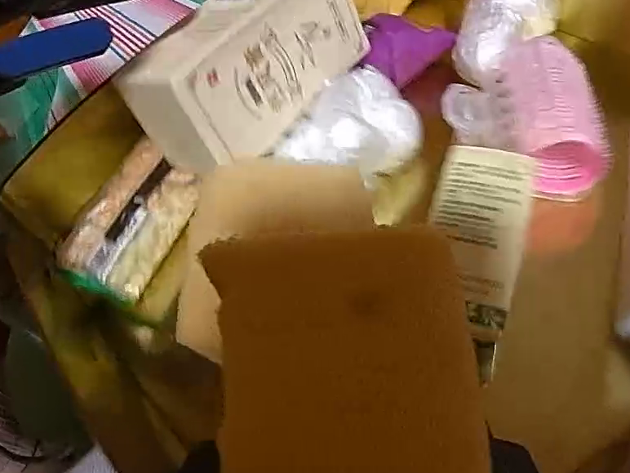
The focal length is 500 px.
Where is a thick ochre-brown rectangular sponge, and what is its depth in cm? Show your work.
Location: (352, 437)
Edges: (220, 429), (482, 404)
Apparent size = sqrt((482 - 220)^2 + (429 - 404)^2) = 263 px
True size ≈ 4.6 cm
Depth = focal length * true size / apparent size = 500 * 4.6 / 263 = 8.7 cm
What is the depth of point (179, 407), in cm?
17.7
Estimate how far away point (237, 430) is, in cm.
8.2
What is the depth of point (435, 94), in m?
0.227
